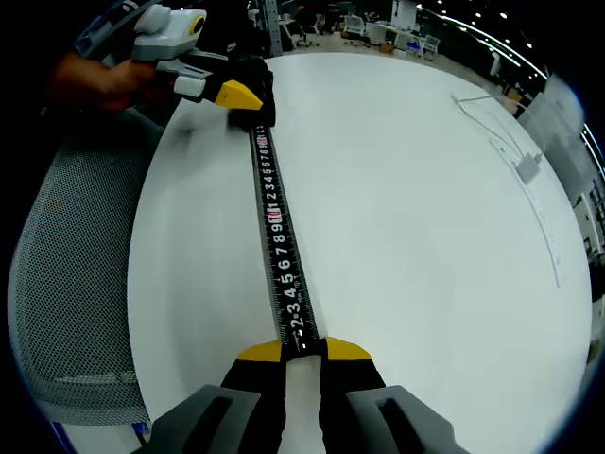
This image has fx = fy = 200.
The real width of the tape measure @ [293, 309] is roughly 0.021 m.
